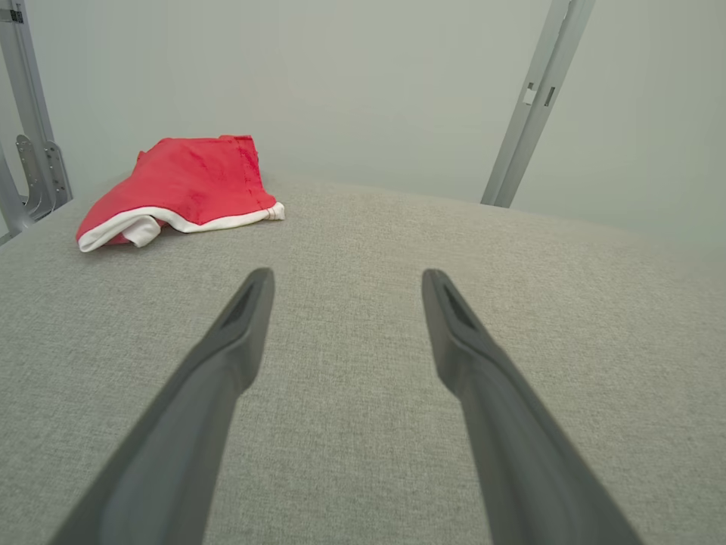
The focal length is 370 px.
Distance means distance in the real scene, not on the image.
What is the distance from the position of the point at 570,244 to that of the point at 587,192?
489mm

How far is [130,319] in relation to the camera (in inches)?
8.94

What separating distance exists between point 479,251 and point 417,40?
1.524 feet

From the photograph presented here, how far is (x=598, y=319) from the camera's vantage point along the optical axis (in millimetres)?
313

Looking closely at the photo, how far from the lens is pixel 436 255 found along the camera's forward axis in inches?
13.74

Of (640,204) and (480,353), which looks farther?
(640,204)

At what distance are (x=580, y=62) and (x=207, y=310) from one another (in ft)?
2.463

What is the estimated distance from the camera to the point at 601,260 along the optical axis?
398mm

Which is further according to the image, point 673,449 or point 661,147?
point 661,147

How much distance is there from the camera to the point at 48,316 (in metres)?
0.218

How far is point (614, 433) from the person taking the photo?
229 millimetres

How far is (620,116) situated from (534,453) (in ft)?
2.820

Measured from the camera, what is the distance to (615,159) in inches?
30.06

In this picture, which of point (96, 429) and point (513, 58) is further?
point (513, 58)

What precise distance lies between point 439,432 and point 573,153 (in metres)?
0.741

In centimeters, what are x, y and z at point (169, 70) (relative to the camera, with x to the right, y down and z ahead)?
(-35.1, -36.8, 63.0)

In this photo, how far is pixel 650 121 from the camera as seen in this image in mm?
716

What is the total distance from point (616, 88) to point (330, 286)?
0.717m

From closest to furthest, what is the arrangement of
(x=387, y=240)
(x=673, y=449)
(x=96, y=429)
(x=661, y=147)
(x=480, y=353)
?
(x=480, y=353) < (x=96, y=429) < (x=673, y=449) < (x=387, y=240) < (x=661, y=147)

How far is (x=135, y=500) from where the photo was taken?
0.053 meters

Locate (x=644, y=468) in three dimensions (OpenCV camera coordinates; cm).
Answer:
(15.9, 11.1, 21.5)

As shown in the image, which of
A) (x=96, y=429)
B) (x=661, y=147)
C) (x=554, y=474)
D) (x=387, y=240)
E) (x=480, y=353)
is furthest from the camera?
(x=661, y=147)

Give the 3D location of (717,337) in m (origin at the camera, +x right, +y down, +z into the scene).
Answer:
(0.305, 0.056, 0.325)
